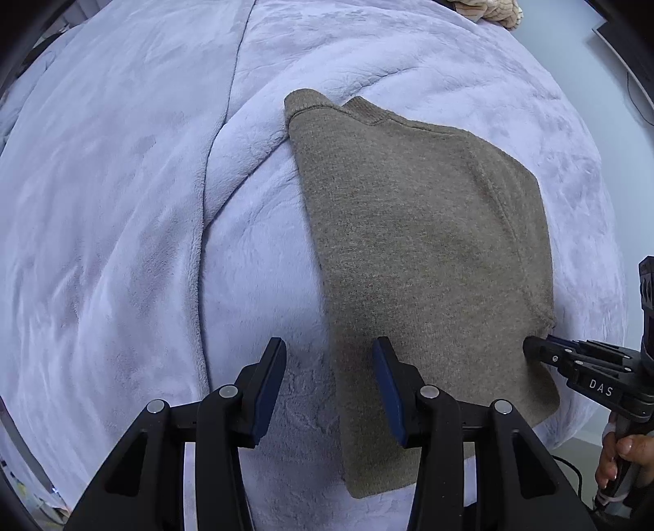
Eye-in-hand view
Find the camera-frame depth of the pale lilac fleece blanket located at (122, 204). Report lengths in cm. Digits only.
14.5
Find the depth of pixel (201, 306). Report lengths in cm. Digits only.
15.1
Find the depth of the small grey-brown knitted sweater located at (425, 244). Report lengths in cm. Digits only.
13.6
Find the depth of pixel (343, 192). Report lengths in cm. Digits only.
13.7
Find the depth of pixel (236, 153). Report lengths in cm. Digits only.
15.8
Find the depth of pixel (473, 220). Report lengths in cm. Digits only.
14.6
